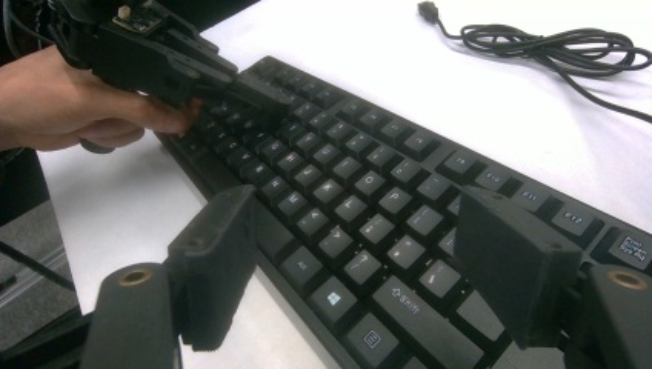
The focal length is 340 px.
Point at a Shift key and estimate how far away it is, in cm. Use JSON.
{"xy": [440, 342], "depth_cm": 12.7}
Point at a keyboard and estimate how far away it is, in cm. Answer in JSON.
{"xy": [359, 177], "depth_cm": 19.3}
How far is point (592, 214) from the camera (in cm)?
14.4
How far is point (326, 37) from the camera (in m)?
0.360
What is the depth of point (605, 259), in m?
0.134
